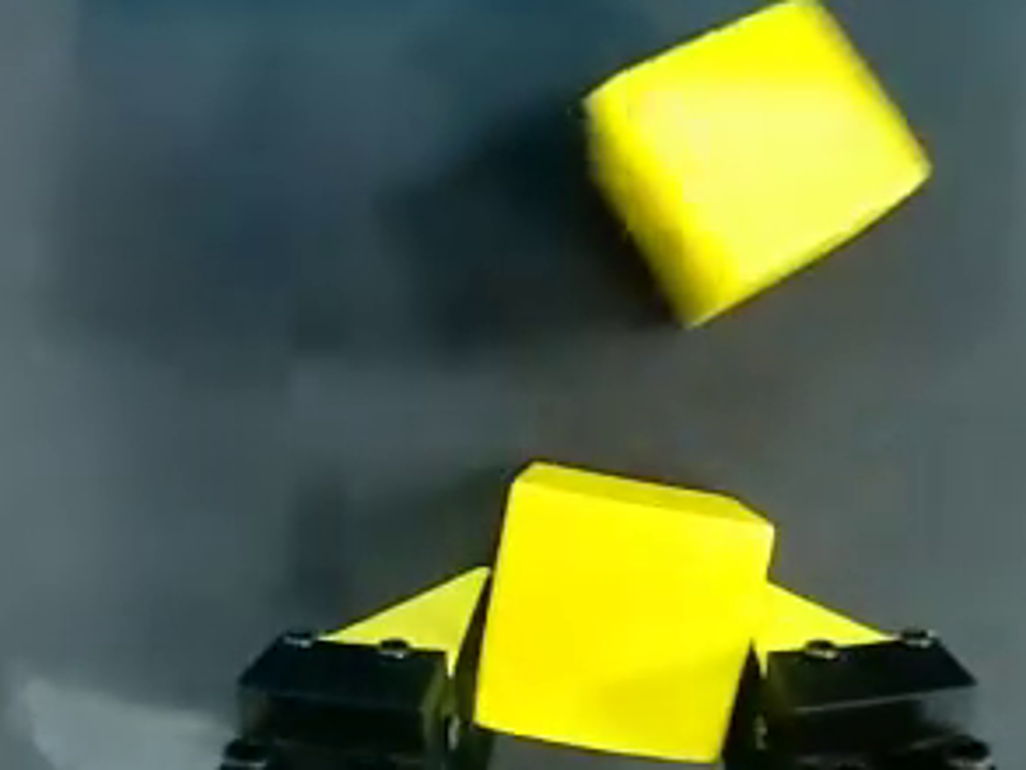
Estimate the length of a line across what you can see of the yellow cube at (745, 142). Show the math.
Physical span ≈ 3.0 cm
Endpoints: (686, 45), (815, 257)
Span in the image = √((815 - 686)² + (257 - 45)²) = 248 px
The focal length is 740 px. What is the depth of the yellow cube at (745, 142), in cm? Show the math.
Depth = focal length · physical span / span in the image = 740 · 3.0 / 248 = 9.0 cm
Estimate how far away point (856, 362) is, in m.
0.112
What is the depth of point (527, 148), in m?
0.117
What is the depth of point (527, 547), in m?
0.081
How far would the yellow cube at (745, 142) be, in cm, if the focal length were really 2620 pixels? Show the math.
Depth = focal length · physical span / span in the image = 2620 · 3.0 / 248 = 31.7 cm
